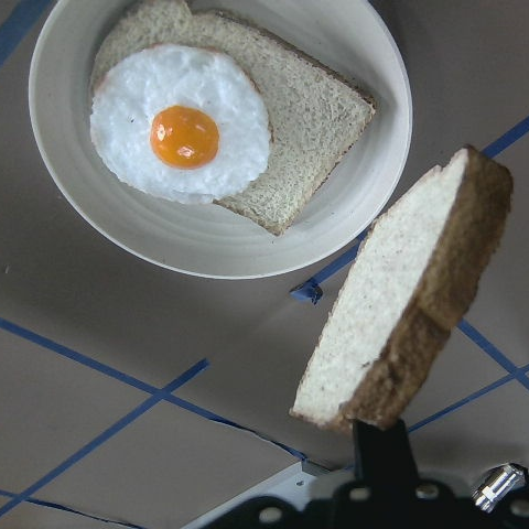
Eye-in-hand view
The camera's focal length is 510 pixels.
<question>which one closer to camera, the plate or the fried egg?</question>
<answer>The fried egg is the nearer one.</answer>
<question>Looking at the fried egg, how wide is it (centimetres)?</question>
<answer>Just about 9.1 cm.</answer>
